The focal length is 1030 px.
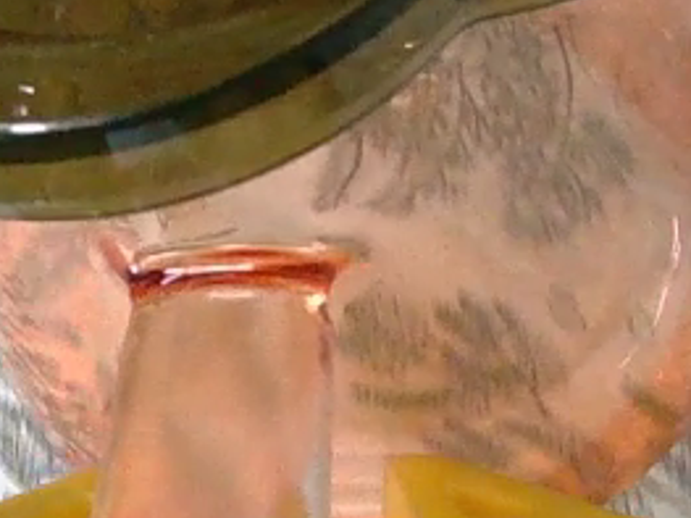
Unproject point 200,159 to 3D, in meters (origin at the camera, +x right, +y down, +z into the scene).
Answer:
(-0.008, -0.005, 0.054)

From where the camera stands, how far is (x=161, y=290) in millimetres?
72

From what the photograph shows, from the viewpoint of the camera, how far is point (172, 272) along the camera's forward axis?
0.07 meters

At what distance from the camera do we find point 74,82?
2.09 inches

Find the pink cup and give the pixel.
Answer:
(571, 248)

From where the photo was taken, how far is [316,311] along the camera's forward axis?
0.241 feet

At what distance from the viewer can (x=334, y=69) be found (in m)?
0.05

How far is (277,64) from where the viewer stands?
0.05 meters

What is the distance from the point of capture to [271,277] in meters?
0.07

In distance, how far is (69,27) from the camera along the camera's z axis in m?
0.06
